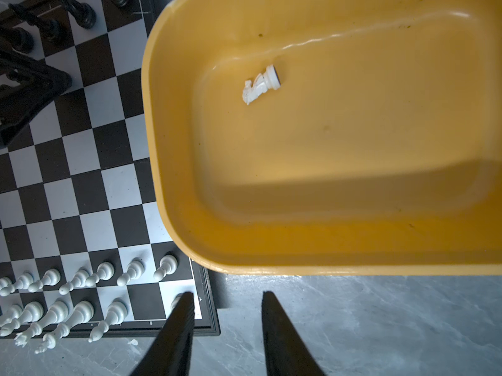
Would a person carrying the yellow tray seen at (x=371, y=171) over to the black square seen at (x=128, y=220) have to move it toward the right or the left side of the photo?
left
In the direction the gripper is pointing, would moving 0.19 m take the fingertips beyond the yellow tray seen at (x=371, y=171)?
yes
